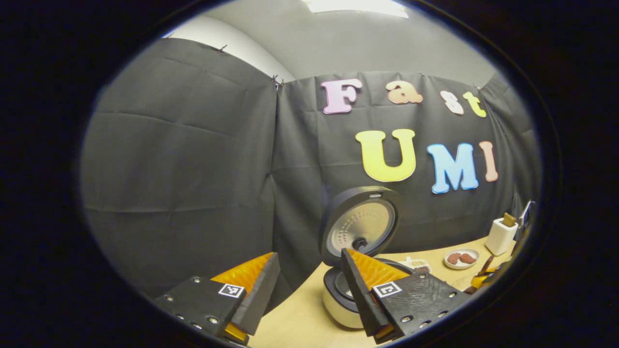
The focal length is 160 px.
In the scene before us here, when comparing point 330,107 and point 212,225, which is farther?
point 330,107

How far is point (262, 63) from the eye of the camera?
1670 mm

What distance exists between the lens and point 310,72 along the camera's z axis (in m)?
2.491

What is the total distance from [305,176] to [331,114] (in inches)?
19.07

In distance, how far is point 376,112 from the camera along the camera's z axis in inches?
32.14

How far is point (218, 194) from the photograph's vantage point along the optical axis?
0.627 meters

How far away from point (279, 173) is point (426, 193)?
87.6 cm

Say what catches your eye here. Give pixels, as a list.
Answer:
- rice cooker (341, 302)

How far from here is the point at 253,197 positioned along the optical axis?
812 millimetres

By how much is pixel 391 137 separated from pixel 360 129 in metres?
0.195

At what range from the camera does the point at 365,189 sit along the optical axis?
1.062 feet

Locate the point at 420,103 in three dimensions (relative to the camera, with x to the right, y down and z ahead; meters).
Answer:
(0.735, -0.538, 0.708)

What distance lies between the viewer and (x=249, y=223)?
0.745 meters

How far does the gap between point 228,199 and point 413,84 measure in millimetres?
1459

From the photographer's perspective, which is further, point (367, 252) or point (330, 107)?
point (330, 107)

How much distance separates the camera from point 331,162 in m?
0.859

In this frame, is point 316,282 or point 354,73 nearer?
point 316,282

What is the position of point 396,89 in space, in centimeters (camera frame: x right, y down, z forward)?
(60.5, -67.2, 78.3)
